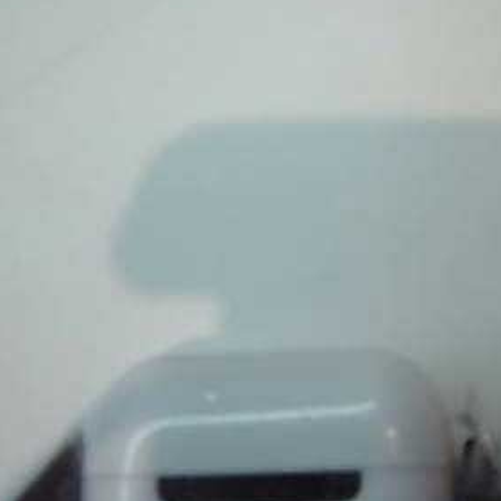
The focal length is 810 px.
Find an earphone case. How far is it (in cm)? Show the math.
Location: (265, 476)
Endpoints: (84, 465), (451, 465)
Apparent size = 451 − 84 = 367 px
Actual size ≈ 3.9 cm
Distance = focal length × actual size / apparent size = 810 × 3.9 / 367 = 8.6 cm
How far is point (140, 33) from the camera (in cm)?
12.9
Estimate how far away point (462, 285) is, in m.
0.116
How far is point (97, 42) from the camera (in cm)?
12.9
